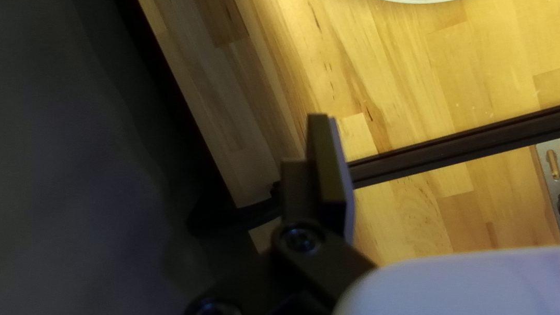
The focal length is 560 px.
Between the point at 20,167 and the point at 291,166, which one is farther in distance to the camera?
the point at 20,167

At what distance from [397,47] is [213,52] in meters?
0.162

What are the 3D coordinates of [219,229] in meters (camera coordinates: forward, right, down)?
(0.577, -0.064, 0.074)

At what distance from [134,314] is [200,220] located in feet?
0.379

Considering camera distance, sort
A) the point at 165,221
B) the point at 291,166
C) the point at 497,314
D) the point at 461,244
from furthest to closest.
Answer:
the point at 165,221 → the point at 461,244 → the point at 291,166 → the point at 497,314

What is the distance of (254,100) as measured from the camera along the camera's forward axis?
19.94 inches

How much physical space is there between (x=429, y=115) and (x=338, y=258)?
406 millimetres

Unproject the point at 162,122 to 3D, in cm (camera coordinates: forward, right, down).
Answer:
(68.0, -14.7, -4.4)

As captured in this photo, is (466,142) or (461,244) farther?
(461,244)

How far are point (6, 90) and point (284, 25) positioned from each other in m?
0.242

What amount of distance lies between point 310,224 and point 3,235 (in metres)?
0.379

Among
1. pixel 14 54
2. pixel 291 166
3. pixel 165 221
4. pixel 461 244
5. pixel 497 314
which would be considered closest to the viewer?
pixel 497 314

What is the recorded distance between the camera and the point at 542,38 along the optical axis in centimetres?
43.7

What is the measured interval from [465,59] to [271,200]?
22.3cm

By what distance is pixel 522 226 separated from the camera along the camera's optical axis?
1.683 feet

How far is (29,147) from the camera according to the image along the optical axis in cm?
46.3

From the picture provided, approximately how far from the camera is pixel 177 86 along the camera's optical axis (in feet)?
1.707

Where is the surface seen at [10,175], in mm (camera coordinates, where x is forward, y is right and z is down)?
(436, -216, 14)

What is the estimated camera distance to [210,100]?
514 mm

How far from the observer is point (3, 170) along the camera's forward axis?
431 mm

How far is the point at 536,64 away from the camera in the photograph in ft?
1.467

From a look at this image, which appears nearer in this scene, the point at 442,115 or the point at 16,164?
the point at 16,164

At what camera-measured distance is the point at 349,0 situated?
1.479ft
